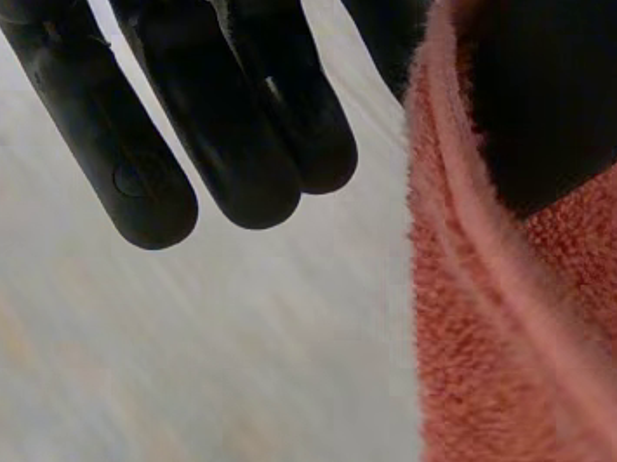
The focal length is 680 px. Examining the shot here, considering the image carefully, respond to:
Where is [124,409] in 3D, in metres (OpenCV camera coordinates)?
(-0.137, 0.133, 0.514)

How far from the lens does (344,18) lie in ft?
2.013

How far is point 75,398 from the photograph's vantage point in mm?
518

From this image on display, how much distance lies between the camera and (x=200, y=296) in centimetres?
53.8

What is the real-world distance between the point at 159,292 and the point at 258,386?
10.8cm

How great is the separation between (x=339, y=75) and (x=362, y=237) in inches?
5.88

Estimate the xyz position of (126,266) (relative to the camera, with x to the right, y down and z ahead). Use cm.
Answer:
(-14.5, 2.8, 54.9)

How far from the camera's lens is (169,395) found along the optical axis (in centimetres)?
51.5

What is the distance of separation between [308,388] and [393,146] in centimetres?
21.0

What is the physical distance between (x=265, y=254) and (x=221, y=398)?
0.116 meters

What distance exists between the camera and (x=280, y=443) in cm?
49.9

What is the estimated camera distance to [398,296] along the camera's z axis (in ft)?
1.738

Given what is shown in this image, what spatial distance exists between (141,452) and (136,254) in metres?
0.152

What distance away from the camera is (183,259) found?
1.797ft

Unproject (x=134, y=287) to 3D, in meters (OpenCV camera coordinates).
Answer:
(-0.136, 0.045, 0.542)

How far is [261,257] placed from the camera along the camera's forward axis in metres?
0.545

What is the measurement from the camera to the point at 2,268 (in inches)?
21.79
